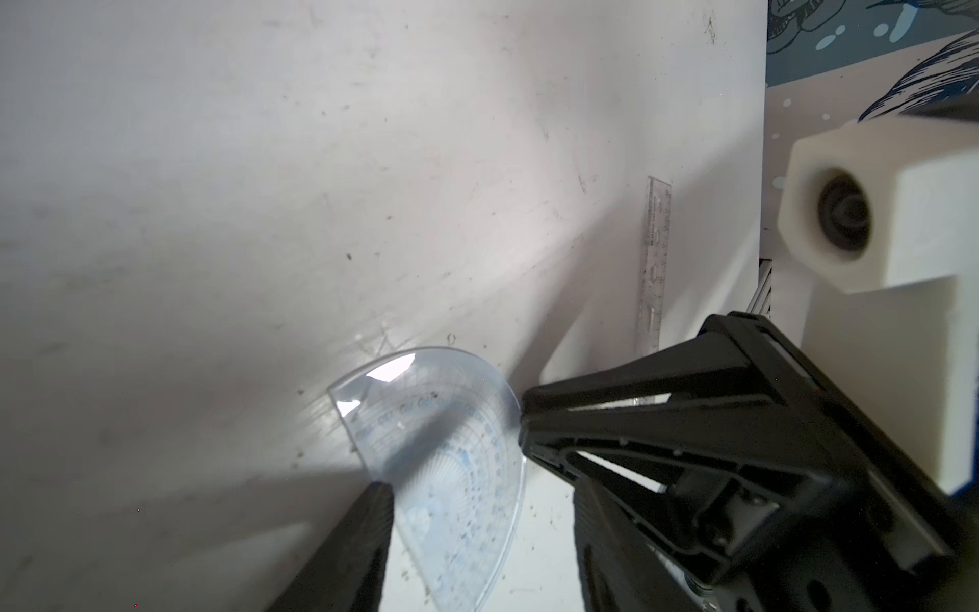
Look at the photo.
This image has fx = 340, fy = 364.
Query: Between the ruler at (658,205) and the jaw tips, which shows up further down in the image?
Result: the jaw tips
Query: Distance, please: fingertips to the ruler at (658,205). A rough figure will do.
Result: 19 centimeters
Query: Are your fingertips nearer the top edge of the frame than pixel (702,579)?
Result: yes
